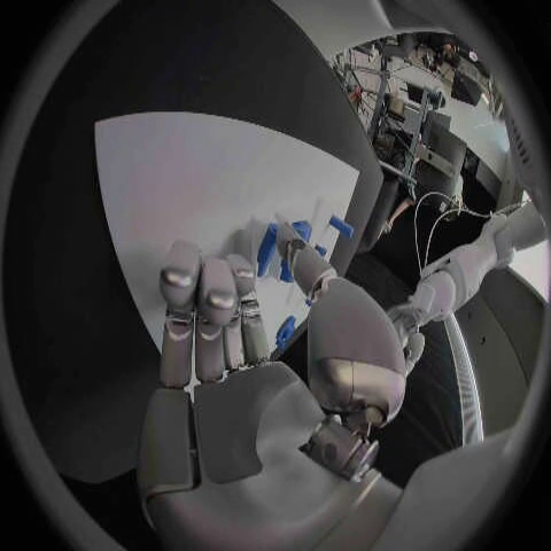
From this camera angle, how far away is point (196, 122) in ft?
0.222

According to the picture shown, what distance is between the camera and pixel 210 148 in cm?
8.2

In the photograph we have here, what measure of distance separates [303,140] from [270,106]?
0.054 m

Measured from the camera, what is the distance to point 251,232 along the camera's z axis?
0.145 m

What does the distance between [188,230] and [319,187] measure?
168 mm

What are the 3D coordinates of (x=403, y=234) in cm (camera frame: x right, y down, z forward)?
(241.9, -58.0, 216.2)

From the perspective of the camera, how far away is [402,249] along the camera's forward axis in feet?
7.364

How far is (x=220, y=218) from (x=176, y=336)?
0.250 ft

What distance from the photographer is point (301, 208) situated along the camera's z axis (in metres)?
0.182

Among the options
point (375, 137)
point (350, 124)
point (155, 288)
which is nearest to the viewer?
point (155, 288)

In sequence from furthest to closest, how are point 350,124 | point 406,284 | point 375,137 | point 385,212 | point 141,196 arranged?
point 406,284 > point 385,212 > point 375,137 > point 350,124 > point 141,196

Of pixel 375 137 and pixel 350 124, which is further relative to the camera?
pixel 375 137

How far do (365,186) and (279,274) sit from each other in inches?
13.52

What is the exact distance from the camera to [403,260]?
2276 mm

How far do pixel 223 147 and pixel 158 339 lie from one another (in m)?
0.143

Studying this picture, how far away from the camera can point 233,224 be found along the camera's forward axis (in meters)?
0.126

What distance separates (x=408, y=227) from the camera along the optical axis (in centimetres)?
206.5

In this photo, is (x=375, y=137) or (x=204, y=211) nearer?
(x=204, y=211)

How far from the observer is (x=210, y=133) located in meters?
0.077

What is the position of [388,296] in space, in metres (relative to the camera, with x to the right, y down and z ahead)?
(1.687, 0.259, 1.826)

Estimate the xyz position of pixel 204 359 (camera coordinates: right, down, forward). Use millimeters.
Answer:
(-39, 40, 80)

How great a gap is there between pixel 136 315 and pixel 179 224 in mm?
73

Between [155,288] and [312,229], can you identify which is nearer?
[155,288]
